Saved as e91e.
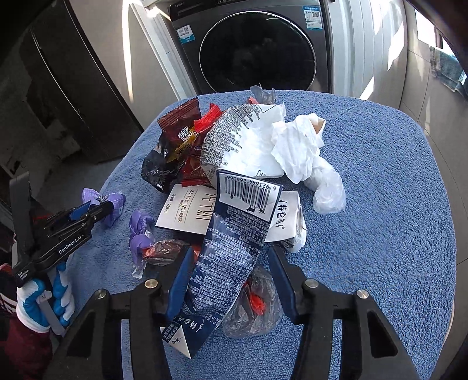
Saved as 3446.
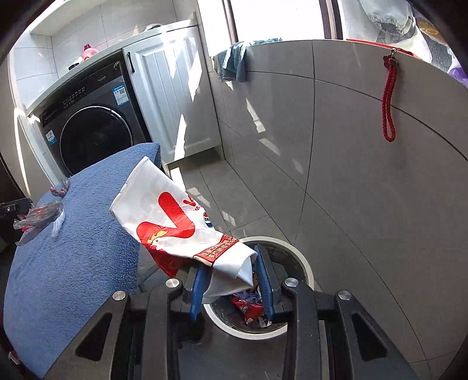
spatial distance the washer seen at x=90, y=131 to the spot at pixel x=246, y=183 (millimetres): 920
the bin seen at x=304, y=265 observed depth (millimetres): 364
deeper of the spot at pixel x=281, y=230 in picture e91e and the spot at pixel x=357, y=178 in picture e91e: spot at pixel x=357, y=178 in picture e91e
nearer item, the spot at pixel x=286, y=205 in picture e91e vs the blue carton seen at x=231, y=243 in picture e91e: blue carton seen at x=231, y=243 in picture e91e
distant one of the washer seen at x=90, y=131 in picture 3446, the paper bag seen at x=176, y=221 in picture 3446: washer
